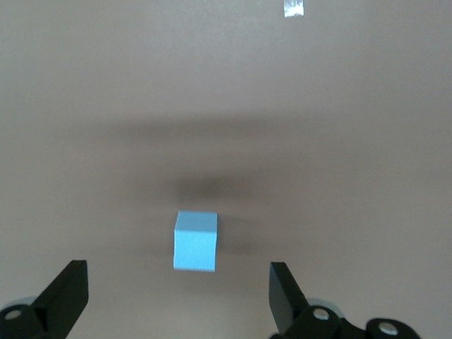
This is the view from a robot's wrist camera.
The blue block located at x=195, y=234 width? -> 57 millimetres
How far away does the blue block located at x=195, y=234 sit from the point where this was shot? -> 420 millimetres
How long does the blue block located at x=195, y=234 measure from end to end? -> 83 millimetres
